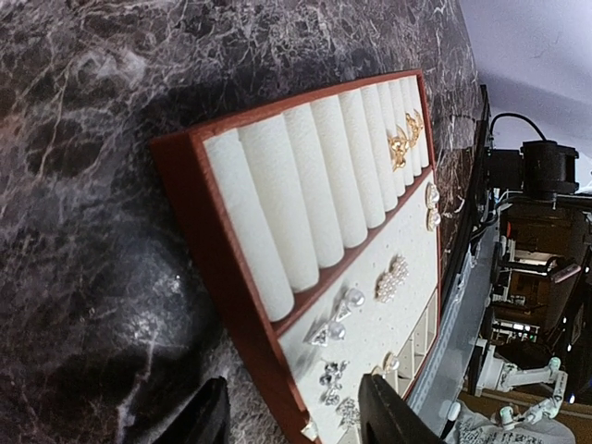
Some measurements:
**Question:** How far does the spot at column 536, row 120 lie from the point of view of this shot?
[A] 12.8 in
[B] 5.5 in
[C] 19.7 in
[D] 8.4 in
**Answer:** [C] 19.7 in

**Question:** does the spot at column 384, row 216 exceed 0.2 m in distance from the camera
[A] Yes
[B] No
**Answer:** [B] No

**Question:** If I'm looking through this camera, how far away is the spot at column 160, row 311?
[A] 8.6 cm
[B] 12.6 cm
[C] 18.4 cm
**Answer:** [A] 8.6 cm

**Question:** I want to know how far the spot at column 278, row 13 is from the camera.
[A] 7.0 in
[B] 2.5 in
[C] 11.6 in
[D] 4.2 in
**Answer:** [D] 4.2 in

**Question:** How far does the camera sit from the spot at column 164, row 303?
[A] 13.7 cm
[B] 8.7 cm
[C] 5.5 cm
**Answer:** [B] 8.7 cm

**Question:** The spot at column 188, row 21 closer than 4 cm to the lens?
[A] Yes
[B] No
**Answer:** [B] No

